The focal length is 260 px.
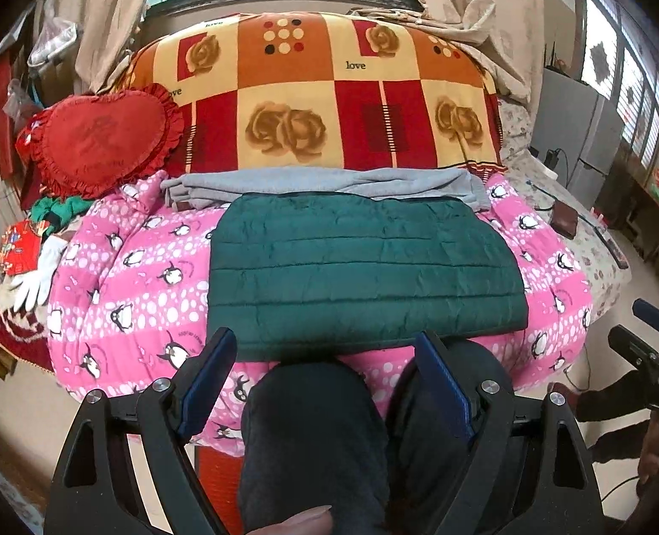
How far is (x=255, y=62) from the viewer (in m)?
0.518

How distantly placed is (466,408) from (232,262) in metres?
0.251

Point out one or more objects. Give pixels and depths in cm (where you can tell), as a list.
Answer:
- red heart cushion (103, 138)
- dark green quilted jacket (363, 270): 24.9 cm
- pink penguin quilt (129, 266): 38.0 cm
- white glove (39, 274)
- folded grey garment (329, 183)
- large rose-patterned folded blanket (329, 95): 57.8 cm

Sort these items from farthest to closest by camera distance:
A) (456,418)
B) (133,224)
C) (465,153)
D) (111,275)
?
1. (465,153)
2. (133,224)
3. (111,275)
4. (456,418)

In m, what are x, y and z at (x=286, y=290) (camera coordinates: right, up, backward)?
(-0.040, -0.022, -0.243)

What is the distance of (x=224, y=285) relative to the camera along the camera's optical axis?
25.2 centimetres

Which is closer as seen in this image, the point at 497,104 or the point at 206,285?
the point at 206,285

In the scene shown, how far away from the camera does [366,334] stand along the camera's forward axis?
23.1 cm

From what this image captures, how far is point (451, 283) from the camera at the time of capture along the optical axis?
23.7 cm

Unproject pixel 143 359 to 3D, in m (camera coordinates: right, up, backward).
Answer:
(-0.248, -0.124, -0.271)

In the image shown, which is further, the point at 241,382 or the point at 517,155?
the point at 517,155

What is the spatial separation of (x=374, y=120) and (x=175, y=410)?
721 mm

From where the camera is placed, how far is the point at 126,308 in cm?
31.3

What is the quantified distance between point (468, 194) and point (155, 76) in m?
0.839

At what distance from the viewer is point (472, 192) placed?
0.361 m

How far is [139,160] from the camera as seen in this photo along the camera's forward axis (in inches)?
18.90

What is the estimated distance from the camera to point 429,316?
0.227m

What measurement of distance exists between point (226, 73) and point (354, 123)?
14.88 inches
